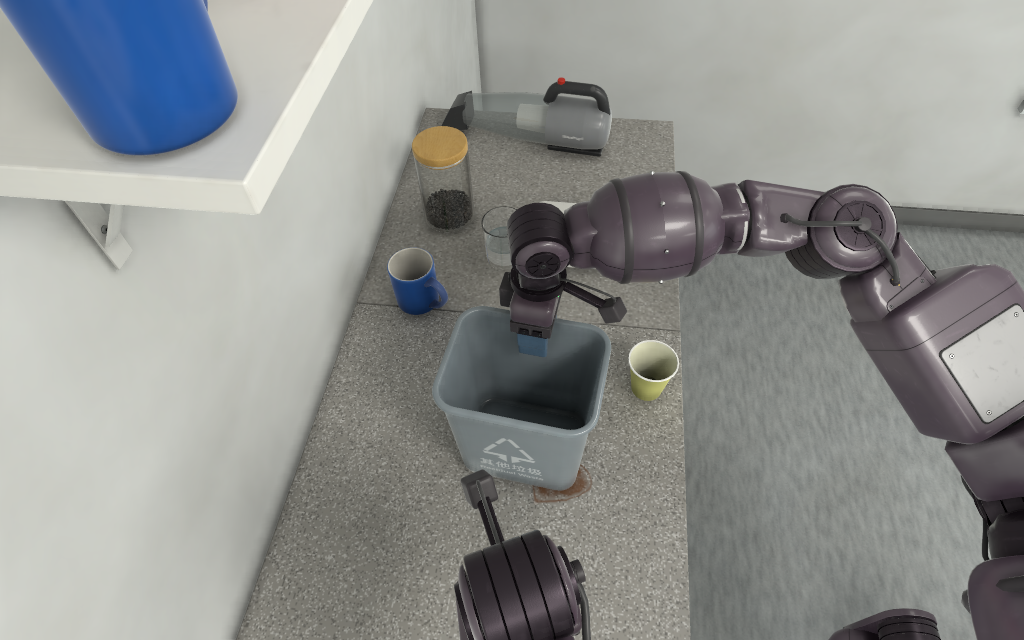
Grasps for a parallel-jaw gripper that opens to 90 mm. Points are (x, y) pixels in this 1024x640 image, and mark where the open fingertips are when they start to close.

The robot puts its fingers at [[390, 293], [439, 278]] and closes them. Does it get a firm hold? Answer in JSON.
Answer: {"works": true}

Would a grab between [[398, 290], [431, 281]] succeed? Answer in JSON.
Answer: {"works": false, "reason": "too_narrow"}

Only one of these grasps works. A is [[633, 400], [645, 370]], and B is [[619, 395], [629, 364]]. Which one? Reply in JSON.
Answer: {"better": "A", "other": "blocked"}

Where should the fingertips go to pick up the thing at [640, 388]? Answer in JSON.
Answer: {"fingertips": [[625, 381], [669, 387]]}

